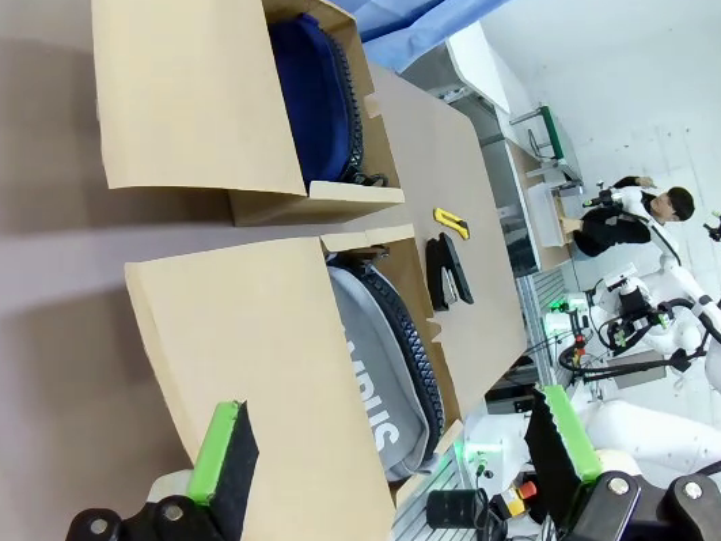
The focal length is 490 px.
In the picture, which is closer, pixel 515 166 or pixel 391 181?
pixel 391 181

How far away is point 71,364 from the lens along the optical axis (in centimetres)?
28.0

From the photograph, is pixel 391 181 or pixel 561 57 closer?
pixel 391 181

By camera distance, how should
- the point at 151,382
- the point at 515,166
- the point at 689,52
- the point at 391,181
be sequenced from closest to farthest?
the point at 151,382 → the point at 391,181 → the point at 515,166 → the point at 689,52

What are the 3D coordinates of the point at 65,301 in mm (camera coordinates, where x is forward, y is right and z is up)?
(286, -195, -19)

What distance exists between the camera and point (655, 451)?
82.1 centimetres

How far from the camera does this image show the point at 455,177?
0.965m

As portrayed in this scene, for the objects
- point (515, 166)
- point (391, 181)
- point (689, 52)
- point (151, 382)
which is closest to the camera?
point (151, 382)

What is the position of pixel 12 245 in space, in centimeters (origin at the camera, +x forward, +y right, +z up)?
(26.0, -22.2, 1.7)

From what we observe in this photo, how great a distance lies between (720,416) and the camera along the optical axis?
2.519 m

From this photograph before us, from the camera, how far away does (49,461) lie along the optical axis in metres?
0.249

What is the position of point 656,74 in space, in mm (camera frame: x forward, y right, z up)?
(2603, 1899, 1277)

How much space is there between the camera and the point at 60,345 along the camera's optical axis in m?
0.276

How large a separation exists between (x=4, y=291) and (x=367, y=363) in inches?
11.28

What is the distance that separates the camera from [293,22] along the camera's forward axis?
48.0 centimetres

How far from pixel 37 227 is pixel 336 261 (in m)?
0.246

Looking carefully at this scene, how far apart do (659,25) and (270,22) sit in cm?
302.0

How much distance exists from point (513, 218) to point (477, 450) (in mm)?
1442

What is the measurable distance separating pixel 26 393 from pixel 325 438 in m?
0.198

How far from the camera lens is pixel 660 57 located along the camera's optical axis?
8.430 ft

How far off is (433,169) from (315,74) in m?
0.450

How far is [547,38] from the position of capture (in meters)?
2.682
